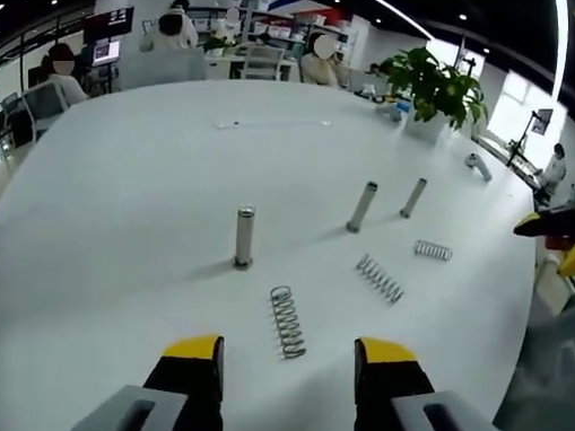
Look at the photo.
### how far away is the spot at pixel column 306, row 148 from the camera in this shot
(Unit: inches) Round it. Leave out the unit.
16

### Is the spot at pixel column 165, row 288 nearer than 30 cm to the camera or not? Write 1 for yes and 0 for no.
1

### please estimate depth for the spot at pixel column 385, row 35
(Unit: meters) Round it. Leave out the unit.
4.93

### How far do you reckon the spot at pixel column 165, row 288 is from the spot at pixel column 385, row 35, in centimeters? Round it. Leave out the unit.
764

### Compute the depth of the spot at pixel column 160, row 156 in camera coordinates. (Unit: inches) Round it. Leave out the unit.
12

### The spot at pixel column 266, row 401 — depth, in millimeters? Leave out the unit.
114

